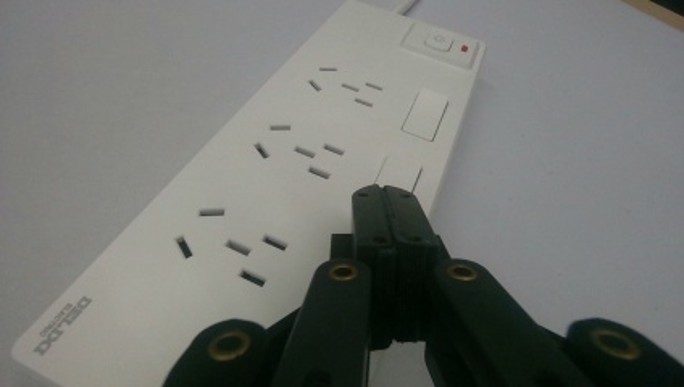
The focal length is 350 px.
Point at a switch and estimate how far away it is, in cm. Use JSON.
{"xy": [421, 124], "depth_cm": 15.1}
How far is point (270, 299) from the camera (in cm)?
10.1
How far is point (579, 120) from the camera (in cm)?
20.6
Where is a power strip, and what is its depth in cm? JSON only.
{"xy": [347, 124], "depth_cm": 14.7}
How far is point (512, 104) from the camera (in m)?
0.208
